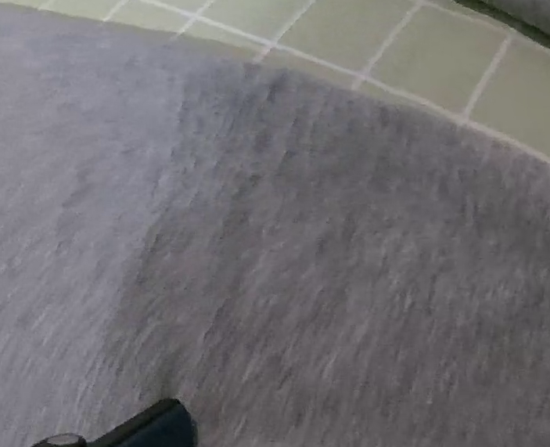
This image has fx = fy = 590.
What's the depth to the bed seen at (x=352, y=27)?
Its depth is about 0.217m.
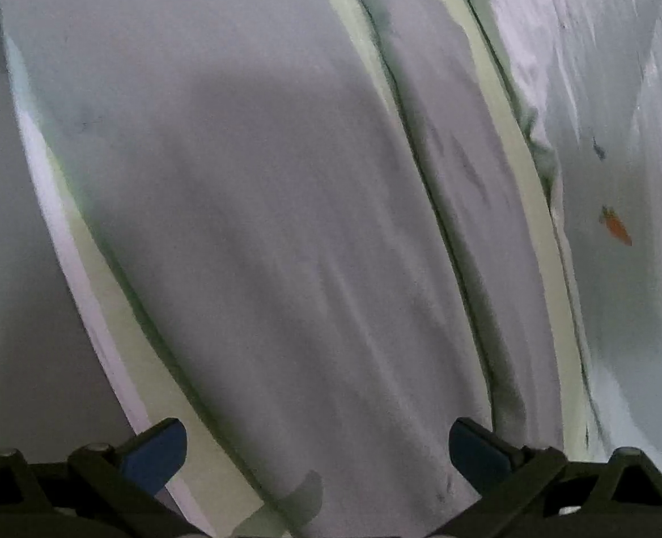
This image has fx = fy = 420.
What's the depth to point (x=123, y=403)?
Its depth is about 0.147m.
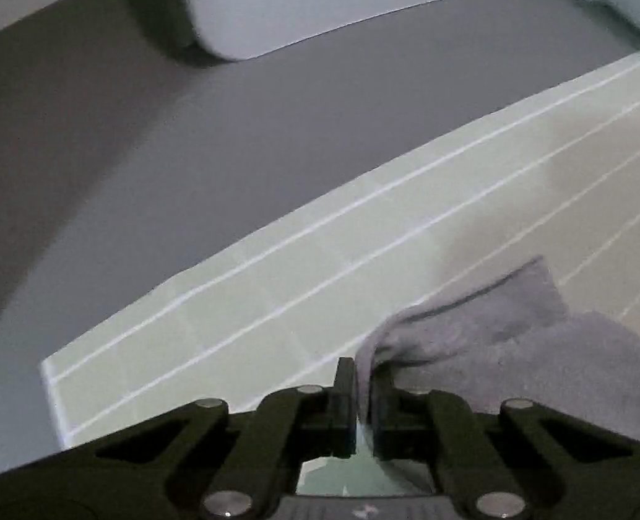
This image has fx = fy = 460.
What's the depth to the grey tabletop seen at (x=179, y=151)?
Its depth is about 0.337m.
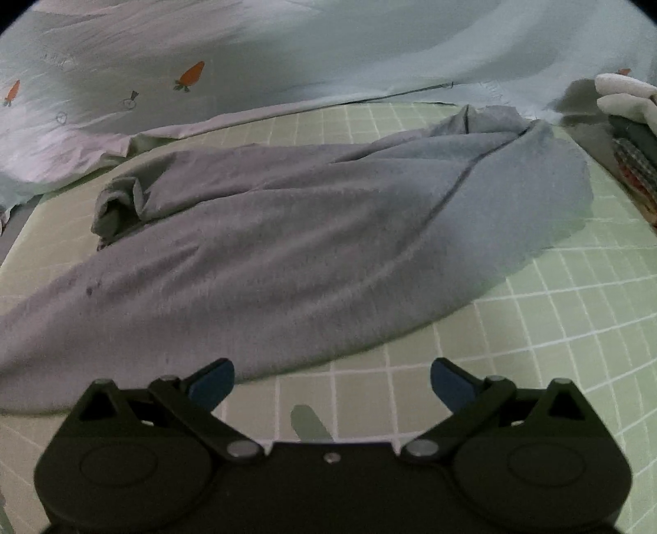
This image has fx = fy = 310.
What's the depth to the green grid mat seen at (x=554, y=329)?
Its depth is about 0.202m.
